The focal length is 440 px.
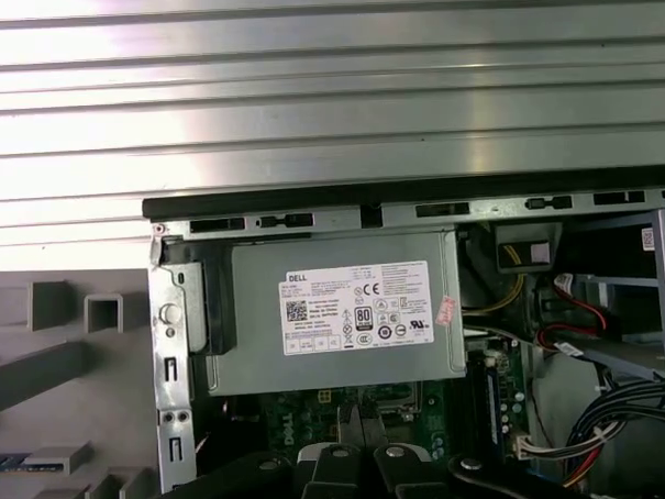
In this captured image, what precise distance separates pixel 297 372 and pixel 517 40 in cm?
35.9

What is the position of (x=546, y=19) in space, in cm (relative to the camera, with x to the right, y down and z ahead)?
(19.7, -21.1, 39.5)

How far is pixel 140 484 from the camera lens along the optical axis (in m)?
0.352

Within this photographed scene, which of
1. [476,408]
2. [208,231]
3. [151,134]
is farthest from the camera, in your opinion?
[151,134]

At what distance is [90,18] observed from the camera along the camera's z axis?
0.386m

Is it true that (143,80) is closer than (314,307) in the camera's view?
No

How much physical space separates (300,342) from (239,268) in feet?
0.161

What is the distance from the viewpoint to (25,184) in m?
0.380

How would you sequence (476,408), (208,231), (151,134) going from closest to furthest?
(208,231) → (476,408) → (151,134)

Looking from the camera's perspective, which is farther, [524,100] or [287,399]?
[524,100]

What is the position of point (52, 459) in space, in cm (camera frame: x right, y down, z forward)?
(-22.3, 16.8, 34.2)

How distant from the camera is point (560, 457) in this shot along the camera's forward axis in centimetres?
31.5

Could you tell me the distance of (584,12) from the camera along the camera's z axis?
1.298ft

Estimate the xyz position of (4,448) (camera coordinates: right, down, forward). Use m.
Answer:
(-0.278, 0.169, 0.365)

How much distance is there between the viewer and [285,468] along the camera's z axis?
0.103 m

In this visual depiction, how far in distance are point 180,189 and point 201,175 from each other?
2.2 centimetres

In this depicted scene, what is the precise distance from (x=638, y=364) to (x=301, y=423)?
0.245m

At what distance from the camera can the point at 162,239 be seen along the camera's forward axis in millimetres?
213

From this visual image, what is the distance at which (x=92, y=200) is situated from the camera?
38.1 centimetres

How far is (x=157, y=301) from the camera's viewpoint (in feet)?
0.684

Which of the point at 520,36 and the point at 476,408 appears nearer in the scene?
the point at 476,408

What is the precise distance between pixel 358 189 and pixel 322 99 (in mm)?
203

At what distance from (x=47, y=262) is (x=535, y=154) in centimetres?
44.4
